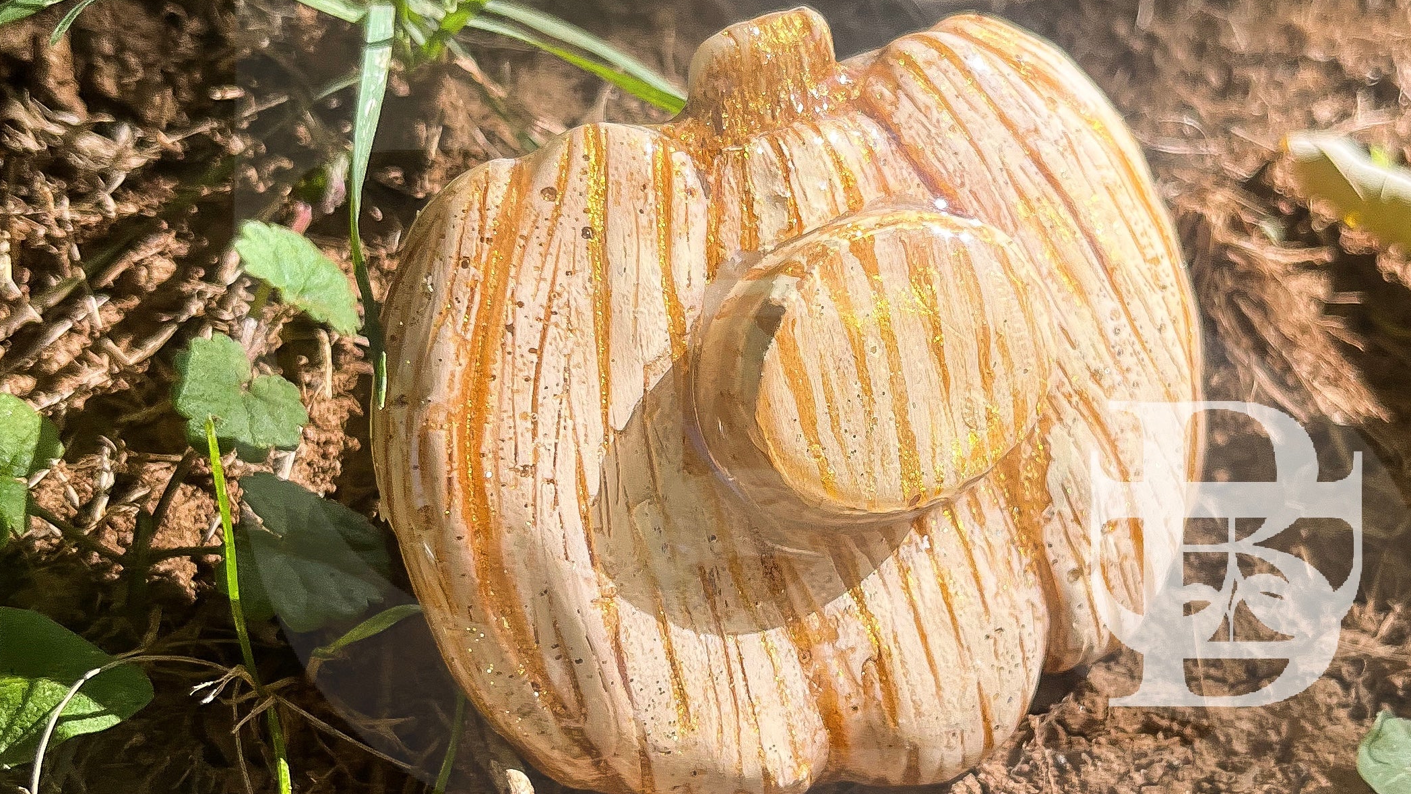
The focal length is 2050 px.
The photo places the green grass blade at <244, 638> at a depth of 0.236 m.
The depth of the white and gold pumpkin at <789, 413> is 0.207 m.
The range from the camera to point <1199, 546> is 0.240 m.
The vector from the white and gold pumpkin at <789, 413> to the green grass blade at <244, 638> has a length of 0.075 m.
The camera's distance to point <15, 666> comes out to 0.226 m.
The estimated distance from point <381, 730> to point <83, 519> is 0.047 m.
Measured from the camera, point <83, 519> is 0.249 m away.
